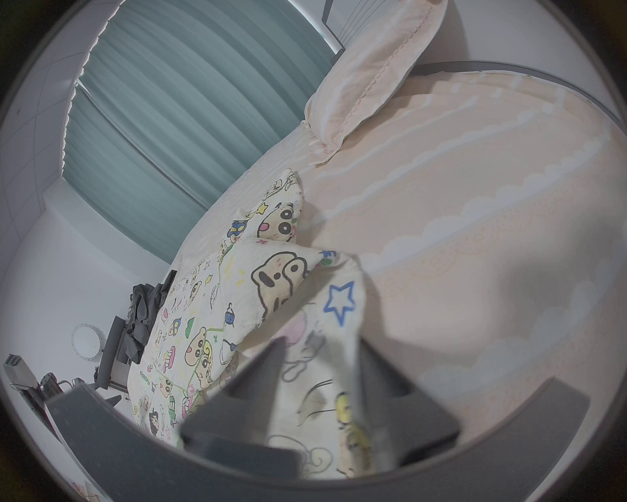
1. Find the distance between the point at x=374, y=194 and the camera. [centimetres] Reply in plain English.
14.3 centimetres from the camera.
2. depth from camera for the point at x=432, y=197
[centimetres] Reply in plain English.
Roughly 10.3 centimetres.
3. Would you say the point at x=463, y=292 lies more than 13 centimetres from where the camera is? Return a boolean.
False
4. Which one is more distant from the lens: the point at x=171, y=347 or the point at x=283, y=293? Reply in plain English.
The farther one is the point at x=171, y=347.
